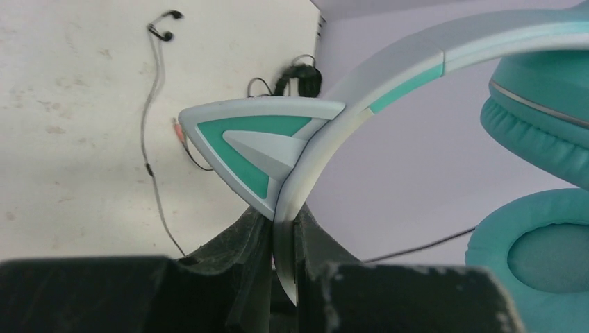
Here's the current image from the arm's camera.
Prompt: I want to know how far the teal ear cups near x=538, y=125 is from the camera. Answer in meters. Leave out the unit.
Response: 0.09

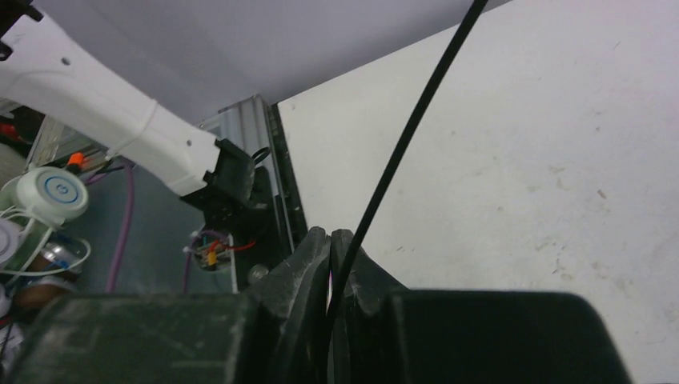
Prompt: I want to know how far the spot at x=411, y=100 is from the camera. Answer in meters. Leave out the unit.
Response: 0.56

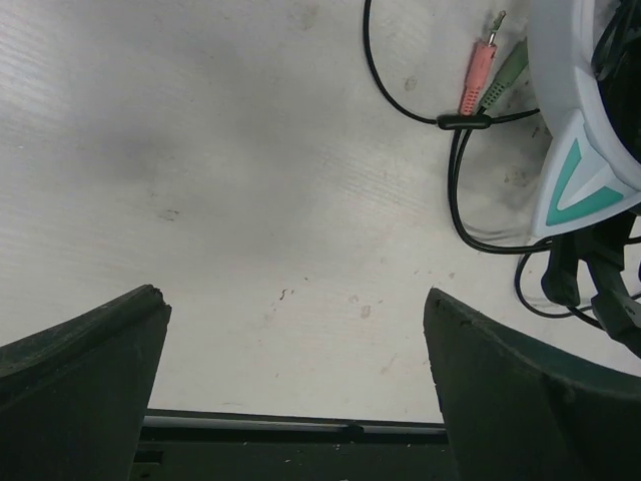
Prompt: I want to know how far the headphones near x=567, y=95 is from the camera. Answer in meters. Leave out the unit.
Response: 0.17

